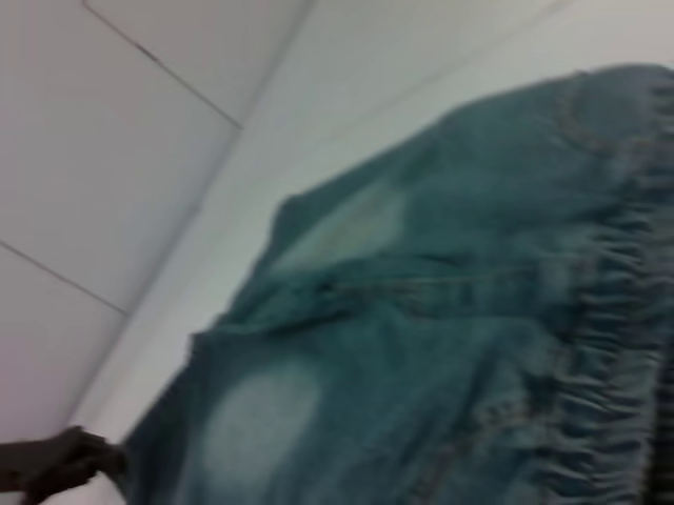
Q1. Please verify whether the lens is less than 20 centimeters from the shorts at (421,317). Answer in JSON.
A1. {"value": false}

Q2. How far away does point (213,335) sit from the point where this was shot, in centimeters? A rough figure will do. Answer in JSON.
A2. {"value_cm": 62}

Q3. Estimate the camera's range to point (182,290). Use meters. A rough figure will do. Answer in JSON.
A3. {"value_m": 0.86}

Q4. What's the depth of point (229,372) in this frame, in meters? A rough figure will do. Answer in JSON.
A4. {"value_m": 0.58}

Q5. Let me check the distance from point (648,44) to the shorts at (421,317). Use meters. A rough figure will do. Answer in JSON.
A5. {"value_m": 0.21}

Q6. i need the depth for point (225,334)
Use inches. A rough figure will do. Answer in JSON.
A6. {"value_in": 24}

